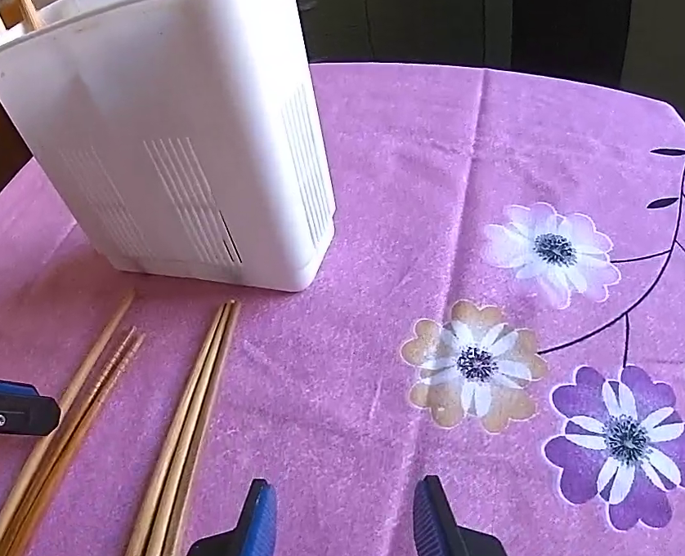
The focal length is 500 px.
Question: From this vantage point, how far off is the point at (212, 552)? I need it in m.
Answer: approx. 0.083 metres

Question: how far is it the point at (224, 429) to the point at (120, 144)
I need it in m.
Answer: approx. 0.131 metres

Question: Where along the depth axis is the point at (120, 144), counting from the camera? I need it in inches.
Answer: approx. 7.6 inches

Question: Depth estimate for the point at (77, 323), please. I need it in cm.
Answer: approx. 26.3 centimetres

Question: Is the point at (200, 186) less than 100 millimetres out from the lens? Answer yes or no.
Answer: no

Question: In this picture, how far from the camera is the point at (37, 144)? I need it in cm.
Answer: approx. 20.6 centimetres

